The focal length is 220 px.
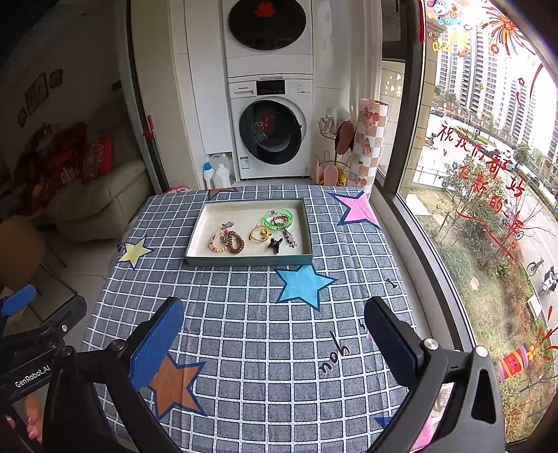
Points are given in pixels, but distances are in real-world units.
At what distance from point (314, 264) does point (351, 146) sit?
3.681 ft

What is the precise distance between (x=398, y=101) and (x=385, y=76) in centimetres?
20.7

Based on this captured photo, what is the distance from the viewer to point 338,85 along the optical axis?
1238 millimetres

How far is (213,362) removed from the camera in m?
0.329

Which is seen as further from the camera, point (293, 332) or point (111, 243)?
point (111, 243)

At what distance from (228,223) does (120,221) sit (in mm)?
1037

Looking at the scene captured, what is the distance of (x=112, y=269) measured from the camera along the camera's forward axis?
18.90 inches

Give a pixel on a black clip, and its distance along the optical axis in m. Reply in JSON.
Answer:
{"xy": [275, 244], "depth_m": 0.501}

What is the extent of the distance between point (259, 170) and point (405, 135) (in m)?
1.143

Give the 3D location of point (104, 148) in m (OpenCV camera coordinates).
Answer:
(-1.353, -0.720, 1.209)

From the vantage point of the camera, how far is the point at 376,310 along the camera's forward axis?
0.093 m

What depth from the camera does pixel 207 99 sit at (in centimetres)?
126.4

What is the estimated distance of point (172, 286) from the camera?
447 mm

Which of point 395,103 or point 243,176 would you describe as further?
point 243,176

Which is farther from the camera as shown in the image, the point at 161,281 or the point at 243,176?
the point at 243,176

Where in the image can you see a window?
[488,174]

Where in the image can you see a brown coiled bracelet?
(235,242)

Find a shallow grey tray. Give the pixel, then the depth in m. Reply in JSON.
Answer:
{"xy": [249, 260], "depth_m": 0.465}

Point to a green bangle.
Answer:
(278,217)

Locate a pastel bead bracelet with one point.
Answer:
[216,245]

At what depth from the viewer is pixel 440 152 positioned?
0.798m

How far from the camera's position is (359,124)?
1015 mm

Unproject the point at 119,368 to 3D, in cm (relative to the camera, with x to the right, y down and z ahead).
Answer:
(-5.6, 4.8, 5.2)
